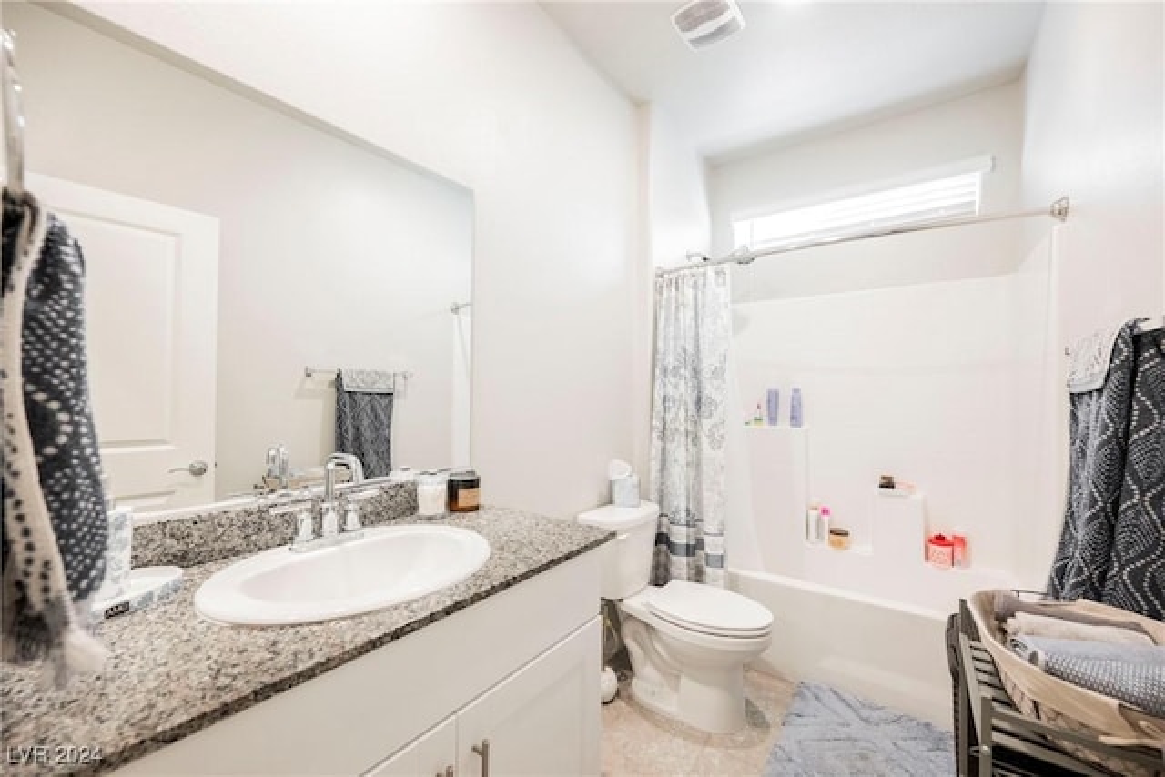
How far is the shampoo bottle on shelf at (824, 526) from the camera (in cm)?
236.9
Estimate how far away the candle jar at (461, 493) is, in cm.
134.3
